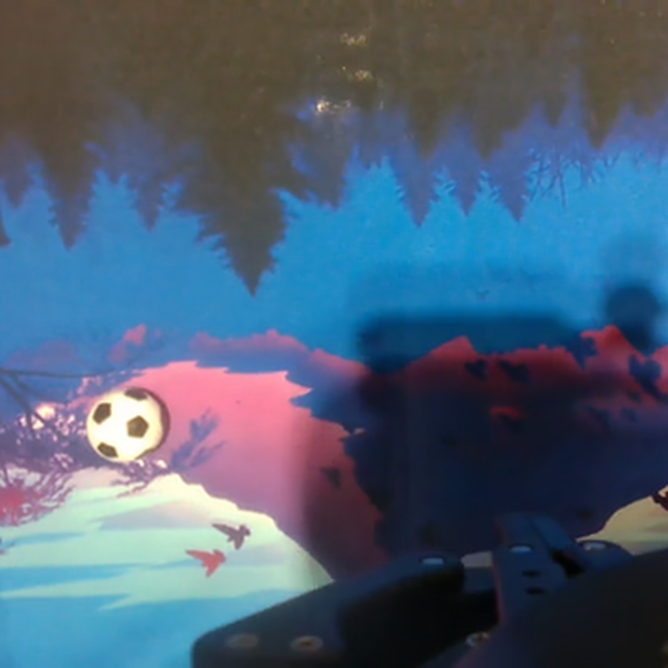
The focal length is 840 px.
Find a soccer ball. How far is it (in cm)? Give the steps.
Pixel: (128, 414)
Opposite edges: (86, 424), (167, 424)
Span in pixels = 167 - 86 = 81 px
True span ≈ 3.7 cm
Depth = focal length · true span / span in pixels = 840 · 3.7 / 81 = 38.4 cm
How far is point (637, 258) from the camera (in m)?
0.416
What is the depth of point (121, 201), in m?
0.406
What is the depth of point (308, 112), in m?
0.399
